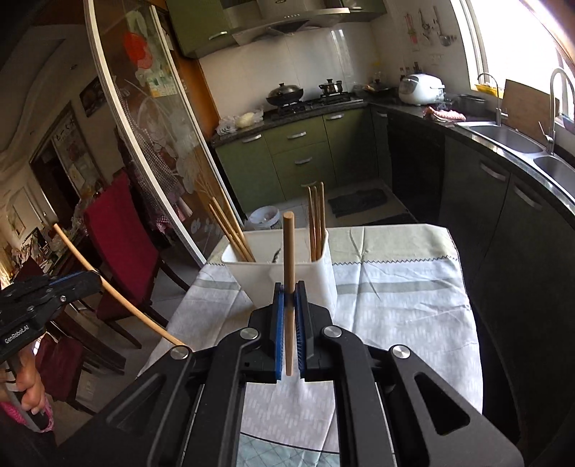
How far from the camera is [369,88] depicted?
4.445ft

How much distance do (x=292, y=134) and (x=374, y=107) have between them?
2.184ft

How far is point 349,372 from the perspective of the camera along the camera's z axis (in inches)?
2.27

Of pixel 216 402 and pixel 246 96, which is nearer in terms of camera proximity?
pixel 216 402

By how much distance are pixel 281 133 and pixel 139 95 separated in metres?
1.07

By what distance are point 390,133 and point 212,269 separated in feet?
4.57

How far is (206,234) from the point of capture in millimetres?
1244

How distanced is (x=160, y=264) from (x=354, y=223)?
1399 millimetres

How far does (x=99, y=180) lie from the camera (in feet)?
6.93

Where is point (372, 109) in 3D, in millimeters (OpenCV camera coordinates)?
(653, -968, 1378)

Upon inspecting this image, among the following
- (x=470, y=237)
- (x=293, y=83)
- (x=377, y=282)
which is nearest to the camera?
(x=377, y=282)

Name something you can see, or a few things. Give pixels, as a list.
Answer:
- glass sliding door [162,144]
- holder [280,273]

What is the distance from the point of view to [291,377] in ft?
0.95

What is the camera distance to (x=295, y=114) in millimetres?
1487

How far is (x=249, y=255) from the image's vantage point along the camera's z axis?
34.0cm

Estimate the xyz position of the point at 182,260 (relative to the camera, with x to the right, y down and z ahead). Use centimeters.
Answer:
(-95.7, 21.6, 188.6)

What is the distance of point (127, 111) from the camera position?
2.148 ft

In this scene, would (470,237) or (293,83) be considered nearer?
(470,237)
